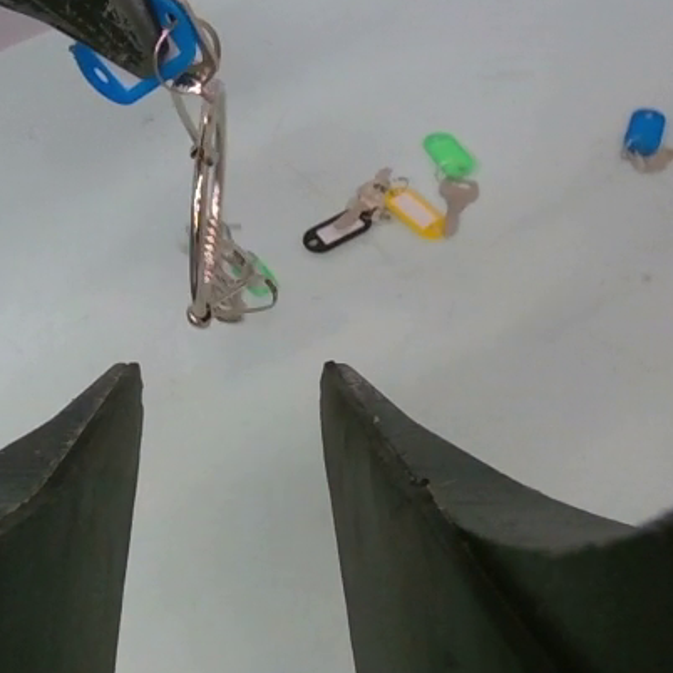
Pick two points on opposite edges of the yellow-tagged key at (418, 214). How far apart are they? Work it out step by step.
True size: about 4.3 cm
Endpoints: (391, 193), (442, 233)
Apparent size = sqrt((442 - 391)^2 + (233 - 193)^2) = 65 px
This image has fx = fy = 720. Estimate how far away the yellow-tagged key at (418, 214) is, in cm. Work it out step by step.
Distance = focal length * true size / apparent size = 720 * 4.3 / 65 = 47.6 cm
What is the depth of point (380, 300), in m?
0.439
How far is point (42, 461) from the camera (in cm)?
9.2
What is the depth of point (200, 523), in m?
0.372
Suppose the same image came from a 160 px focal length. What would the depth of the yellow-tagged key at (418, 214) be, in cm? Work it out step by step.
Distance = focal length * true size / apparent size = 160 * 4.3 / 65 = 10.6 cm
